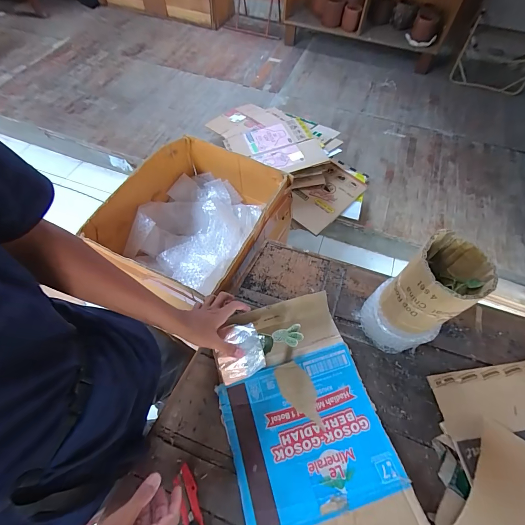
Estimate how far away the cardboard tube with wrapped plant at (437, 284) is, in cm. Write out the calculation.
Opposite edges: (375, 346), (478, 247)
True size: about 26.3 cm
Size in pixels = sqrt((478 - 375)^2 + (346 - 247)^2) = 143 px
Focal length: about 300 px
Depth = focal length * true size / size in pixels = 300 * 26.3 / 143 = 55.2 cm
